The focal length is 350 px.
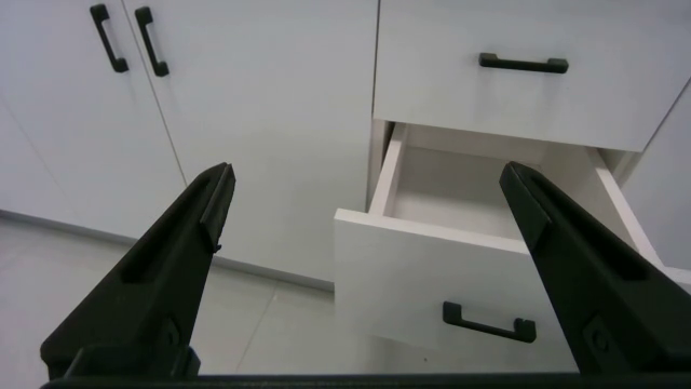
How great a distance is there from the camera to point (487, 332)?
39.9 cm

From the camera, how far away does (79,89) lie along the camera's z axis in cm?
64.8

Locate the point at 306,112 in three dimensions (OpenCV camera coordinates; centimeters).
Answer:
(-5.8, -14.0, 56.0)

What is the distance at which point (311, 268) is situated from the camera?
0.792 m

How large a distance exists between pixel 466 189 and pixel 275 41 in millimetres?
427

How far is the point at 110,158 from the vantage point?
29.15 inches

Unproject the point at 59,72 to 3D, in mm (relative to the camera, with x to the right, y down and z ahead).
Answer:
(-509, -232, 637)

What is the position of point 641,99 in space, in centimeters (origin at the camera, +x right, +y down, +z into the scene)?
(37.3, -12.7, 43.8)

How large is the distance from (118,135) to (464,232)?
0.679m

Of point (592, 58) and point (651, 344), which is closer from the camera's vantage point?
point (651, 344)

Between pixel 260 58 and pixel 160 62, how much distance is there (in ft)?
0.577

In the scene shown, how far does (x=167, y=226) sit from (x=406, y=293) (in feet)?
1.158

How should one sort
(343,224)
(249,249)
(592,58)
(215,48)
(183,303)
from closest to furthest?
(183,303)
(343,224)
(592,58)
(215,48)
(249,249)

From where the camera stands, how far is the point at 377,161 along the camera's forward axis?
0.587m

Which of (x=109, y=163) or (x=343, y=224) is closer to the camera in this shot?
(x=343, y=224)

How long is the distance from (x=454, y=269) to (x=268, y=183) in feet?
1.342

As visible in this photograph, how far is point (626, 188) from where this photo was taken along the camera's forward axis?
51.0cm

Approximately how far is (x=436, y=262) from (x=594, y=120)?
30.7cm

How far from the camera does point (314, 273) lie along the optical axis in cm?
79.9

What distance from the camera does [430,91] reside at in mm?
493

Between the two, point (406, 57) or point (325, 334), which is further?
point (325, 334)

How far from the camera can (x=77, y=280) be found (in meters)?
0.933

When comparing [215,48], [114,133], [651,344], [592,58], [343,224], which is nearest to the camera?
[651,344]
